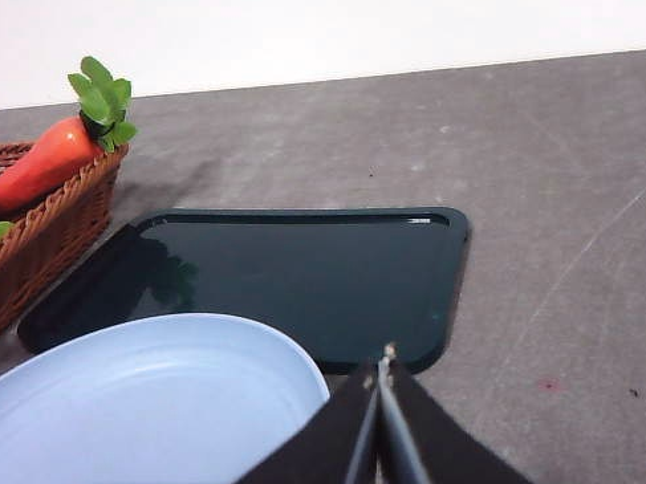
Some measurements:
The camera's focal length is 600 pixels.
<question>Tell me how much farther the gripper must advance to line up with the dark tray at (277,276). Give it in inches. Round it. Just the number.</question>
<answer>10</answer>
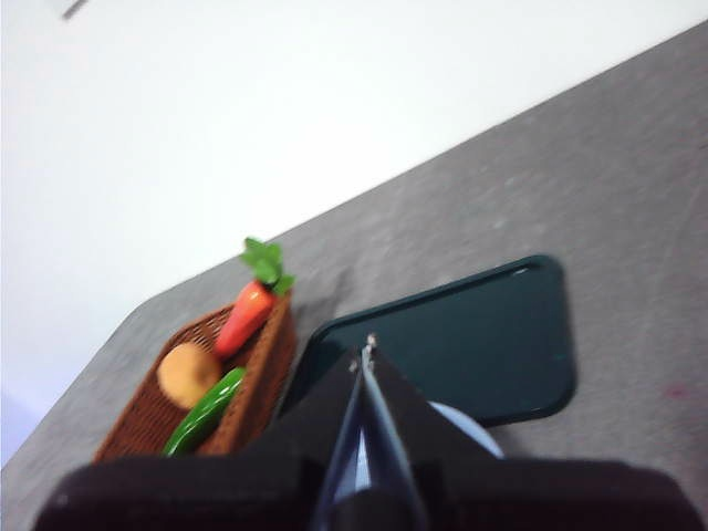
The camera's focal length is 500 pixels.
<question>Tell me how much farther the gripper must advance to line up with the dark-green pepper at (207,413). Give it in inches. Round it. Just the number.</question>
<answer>12</answer>
